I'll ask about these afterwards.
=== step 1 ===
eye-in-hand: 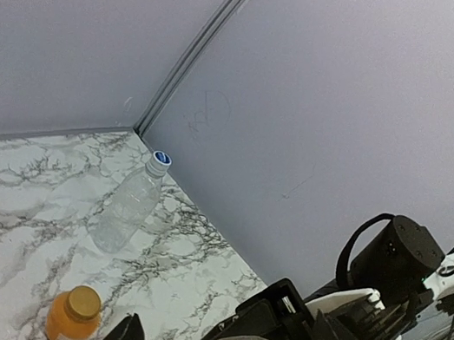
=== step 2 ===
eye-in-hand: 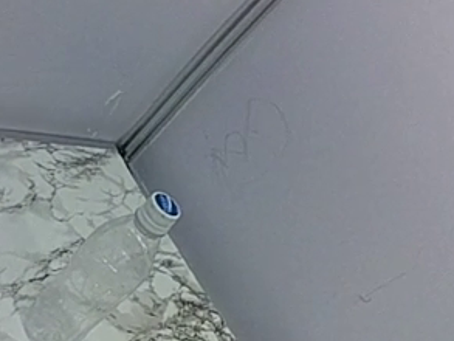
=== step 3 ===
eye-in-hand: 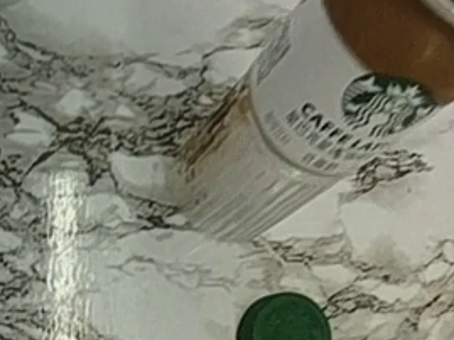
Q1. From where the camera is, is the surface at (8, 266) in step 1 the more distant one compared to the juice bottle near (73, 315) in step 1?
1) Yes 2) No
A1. 1

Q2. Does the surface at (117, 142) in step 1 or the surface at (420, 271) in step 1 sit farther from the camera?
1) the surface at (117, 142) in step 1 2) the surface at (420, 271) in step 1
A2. 1

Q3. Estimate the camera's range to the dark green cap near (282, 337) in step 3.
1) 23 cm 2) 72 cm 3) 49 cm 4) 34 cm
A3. 1

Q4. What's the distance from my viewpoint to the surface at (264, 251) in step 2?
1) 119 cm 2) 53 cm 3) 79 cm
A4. 3

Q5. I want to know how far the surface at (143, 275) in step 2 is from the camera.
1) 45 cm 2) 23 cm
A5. 1

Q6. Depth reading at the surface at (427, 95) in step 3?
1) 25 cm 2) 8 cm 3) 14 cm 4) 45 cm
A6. 3

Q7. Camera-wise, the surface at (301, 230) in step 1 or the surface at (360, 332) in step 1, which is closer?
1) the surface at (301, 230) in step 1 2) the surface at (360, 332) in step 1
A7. 2

